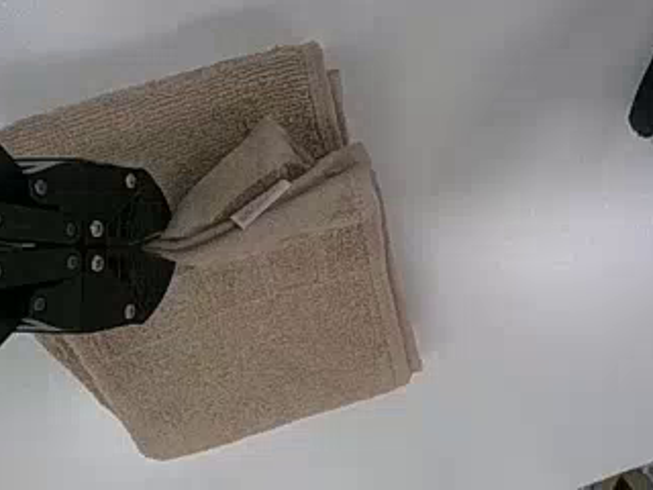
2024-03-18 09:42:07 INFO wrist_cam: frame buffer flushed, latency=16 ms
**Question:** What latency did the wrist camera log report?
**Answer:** 16 ms

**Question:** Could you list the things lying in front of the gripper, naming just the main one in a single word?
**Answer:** Towel

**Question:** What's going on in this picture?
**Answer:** A black robotic gripper is at a folded beige towel lying on a white surface.

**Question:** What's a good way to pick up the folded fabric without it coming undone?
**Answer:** Slide a support underneath and lift all the folded layers together, rather than pulling on just one layer.

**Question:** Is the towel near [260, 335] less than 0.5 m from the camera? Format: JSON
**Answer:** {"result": true}

